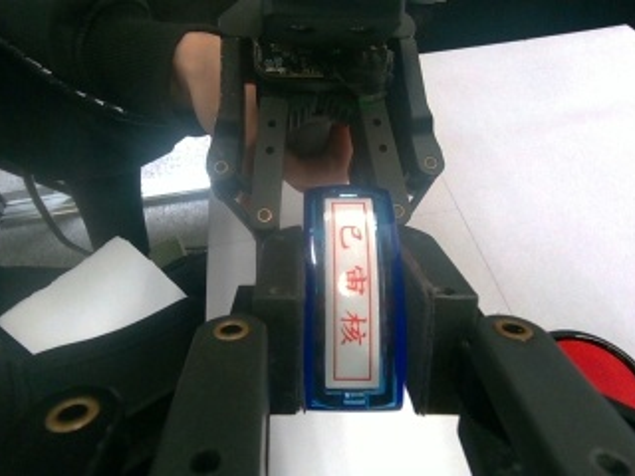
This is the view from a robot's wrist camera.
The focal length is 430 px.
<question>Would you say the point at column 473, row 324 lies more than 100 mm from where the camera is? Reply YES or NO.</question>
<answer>NO</answer>
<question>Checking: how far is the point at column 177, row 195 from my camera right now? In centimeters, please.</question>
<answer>137.1 cm</answer>
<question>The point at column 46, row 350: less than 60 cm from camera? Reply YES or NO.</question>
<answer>YES</answer>
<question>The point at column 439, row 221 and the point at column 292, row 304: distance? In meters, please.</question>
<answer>0.279 m</answer>
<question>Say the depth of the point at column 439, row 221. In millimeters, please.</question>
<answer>336 mm</answer>
